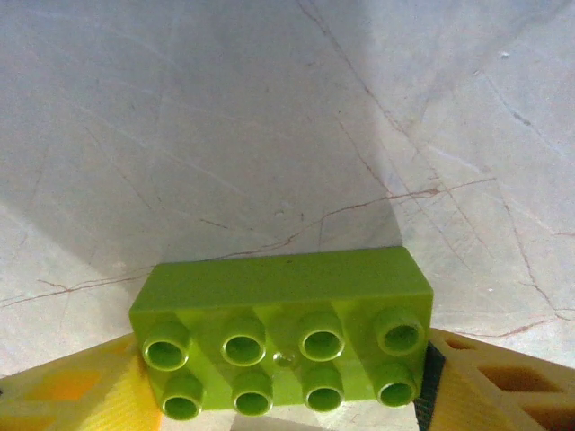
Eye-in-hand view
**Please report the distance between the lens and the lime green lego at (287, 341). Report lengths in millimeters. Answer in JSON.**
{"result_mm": 75}

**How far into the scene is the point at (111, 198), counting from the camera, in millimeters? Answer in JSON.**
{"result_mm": 82}

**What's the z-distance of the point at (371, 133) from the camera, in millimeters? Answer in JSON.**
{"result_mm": 77}

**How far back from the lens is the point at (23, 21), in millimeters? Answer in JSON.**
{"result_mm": 67}

